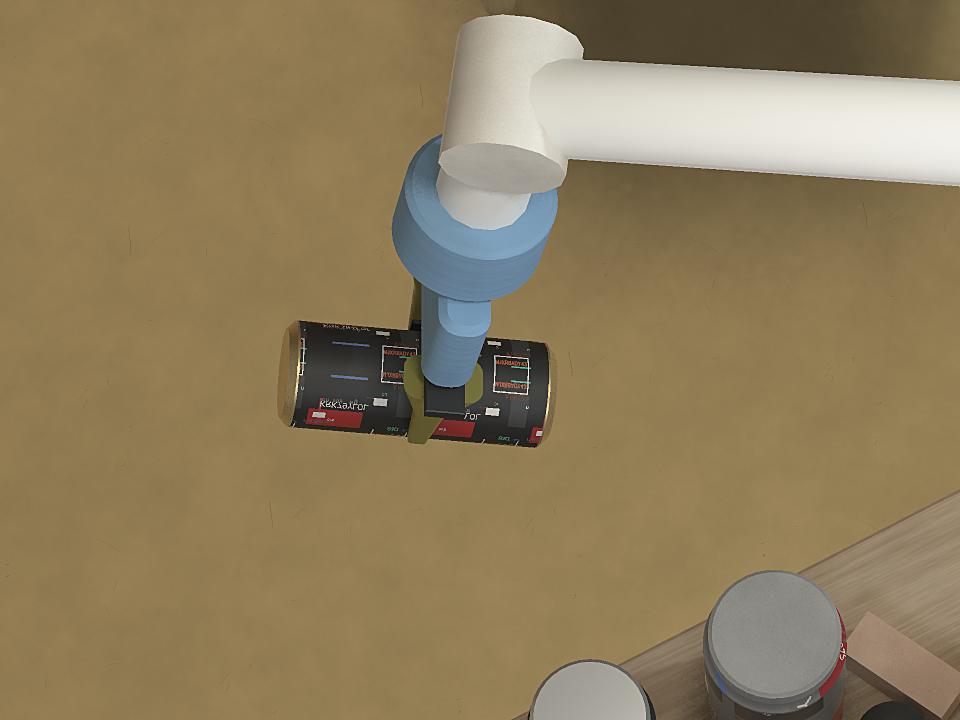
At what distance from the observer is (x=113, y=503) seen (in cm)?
302.9

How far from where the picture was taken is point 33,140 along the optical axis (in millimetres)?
3145

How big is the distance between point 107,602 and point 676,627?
458 mm

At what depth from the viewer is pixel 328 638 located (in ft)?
9.762

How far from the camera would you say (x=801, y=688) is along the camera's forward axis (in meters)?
1.843

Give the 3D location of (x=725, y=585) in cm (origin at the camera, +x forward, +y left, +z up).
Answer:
(296.5, -19.5, -18.0)

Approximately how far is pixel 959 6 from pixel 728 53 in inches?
7.77

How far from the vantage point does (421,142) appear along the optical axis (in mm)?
3117

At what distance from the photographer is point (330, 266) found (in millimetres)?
3085

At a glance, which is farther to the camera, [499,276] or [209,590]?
[209,590]

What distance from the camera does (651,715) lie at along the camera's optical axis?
1.889 m

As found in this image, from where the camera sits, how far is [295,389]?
5.976 ft

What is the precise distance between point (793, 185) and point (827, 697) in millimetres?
1248

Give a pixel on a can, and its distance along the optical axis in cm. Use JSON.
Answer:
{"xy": [376, 397], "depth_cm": 182.8}

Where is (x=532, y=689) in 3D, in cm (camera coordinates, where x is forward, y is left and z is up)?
(294.8, -4.2, -26.1)

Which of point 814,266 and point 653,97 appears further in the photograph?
point 814,266

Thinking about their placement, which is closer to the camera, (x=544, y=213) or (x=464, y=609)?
(x=544, y=213)

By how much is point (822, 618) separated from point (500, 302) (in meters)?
1.230
